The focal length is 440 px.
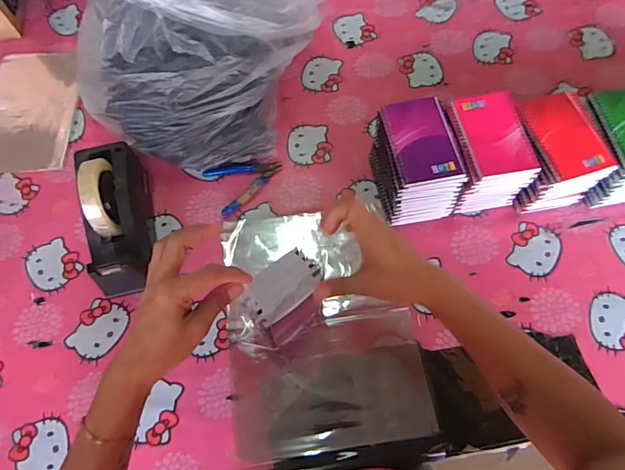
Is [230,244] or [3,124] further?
[3,124]

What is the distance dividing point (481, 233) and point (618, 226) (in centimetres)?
21.3

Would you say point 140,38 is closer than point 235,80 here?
Yes

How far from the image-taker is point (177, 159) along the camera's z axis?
0.682 meters

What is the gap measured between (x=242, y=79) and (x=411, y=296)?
0.423 metres

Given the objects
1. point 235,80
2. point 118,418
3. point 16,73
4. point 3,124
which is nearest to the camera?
point 118,418

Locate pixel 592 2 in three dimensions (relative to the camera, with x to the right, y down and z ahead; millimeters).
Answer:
(550, -457, 872)

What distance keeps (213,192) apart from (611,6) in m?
0.850

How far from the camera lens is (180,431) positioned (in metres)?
0.574

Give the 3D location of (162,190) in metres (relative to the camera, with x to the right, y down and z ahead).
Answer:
(-0.241, -0.071, 0.711)

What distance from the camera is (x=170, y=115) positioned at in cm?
63.7

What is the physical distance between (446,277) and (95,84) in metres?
0.549

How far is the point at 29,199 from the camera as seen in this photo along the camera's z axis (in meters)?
0.720

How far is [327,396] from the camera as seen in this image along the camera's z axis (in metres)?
0.587

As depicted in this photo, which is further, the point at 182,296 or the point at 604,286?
the point at 604,286

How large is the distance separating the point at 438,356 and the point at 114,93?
583 mm

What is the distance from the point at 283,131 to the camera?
2.485 ft

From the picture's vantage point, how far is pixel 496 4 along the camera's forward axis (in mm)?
874

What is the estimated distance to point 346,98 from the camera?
78.6cm

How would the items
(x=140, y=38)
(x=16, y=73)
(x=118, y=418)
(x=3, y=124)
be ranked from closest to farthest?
(x=118, y=418) < (x=140, y=38) < (x=3, y=124) < (x=16, y=73)

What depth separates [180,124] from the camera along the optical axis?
65.0 cm

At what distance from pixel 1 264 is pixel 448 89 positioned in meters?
0.784

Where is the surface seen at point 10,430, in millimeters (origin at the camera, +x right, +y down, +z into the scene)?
(-392, 252, 574)
